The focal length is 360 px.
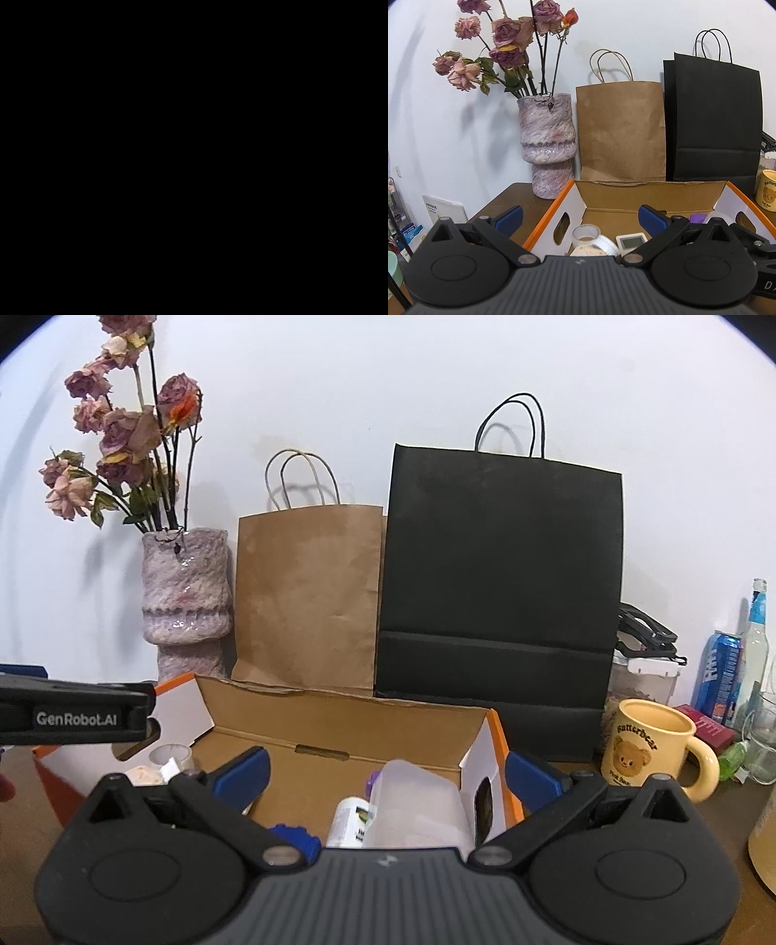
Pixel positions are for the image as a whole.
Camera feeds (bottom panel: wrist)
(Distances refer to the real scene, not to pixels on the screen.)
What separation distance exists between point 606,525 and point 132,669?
78.2 centimetres

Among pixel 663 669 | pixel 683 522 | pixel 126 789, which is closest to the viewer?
pixel 126 789

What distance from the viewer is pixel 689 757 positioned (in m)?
0.27

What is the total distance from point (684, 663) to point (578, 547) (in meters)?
0.20

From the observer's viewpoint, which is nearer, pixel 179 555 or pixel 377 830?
pixel 377 830

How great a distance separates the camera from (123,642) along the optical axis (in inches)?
22.08

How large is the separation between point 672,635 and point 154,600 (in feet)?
2.13

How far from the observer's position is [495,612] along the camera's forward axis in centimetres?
34.5

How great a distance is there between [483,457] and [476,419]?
13.6 cm

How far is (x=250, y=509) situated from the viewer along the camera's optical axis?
463 mm

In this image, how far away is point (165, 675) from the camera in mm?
423

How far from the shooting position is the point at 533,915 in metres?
0.04

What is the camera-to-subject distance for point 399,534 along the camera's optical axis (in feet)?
1.13

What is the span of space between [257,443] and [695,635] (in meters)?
0.73

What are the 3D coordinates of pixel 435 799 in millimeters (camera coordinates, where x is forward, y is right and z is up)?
(221, 29, -87)

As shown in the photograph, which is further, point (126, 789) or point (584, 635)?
point (584, 635)

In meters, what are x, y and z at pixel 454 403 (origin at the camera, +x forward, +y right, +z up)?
(0.385, 0.086, 0.350)

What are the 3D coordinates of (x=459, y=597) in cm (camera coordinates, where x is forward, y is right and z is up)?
(34.8, 6.8, 6.7)

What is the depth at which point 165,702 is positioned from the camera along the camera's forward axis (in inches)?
12.46

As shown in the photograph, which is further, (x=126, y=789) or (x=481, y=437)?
(x=481, y=437)

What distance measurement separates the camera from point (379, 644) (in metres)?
0.37

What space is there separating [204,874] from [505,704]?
13.78 inches

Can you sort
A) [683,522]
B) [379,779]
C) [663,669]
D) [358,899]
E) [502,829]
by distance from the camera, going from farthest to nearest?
[683,522]
[663,669]
[379,779]
[502,829]
[358,899]
